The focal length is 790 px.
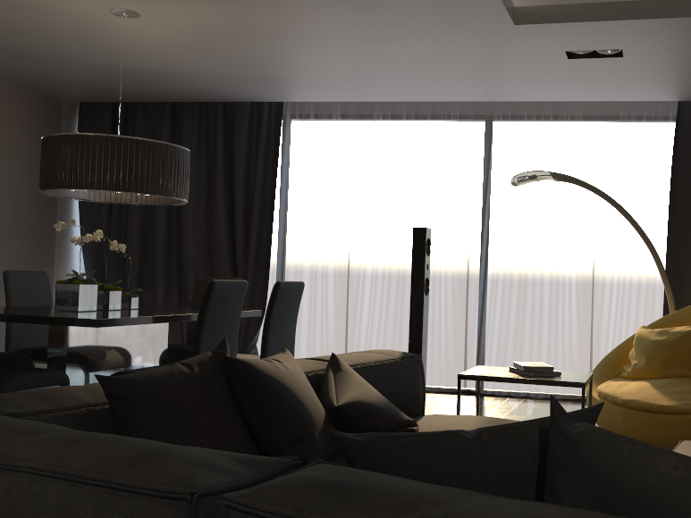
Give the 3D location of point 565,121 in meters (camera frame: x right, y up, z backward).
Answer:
(1.92, 1.21, -6.70)

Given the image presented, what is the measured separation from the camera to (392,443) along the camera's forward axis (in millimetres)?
1367

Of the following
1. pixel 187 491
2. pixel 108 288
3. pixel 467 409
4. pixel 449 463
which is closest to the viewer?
pixel 187 491

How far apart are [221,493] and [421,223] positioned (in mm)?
5858

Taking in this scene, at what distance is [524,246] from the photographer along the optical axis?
6774 millimetres

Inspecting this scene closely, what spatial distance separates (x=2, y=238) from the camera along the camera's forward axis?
6.93 m

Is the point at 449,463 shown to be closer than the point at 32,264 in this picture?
Yes

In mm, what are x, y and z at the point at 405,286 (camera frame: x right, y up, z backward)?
(539, -245, -7049)

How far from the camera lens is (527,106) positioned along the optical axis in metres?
6.82

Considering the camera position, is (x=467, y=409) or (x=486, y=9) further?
(x=467, y=409)

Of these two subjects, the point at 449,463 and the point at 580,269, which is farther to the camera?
the point at 580,269

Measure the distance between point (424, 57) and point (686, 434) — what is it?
293cm

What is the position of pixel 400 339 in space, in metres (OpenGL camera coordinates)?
(0.49, -0.72, -7.03)

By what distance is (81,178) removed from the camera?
4.43 meters

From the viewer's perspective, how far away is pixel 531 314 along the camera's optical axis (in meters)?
6.76

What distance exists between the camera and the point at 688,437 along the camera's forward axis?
3.91 metres

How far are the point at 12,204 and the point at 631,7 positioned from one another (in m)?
5.27

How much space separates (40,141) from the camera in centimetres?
734

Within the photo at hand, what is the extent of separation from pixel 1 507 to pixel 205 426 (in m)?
0.78

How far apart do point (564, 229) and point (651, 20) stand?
2.71m

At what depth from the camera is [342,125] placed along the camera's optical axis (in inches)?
287

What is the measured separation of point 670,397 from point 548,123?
10.6 ft

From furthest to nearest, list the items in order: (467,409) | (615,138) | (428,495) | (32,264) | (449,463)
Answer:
(32,264), (615,138), (467,409), (449,463), (428,495)
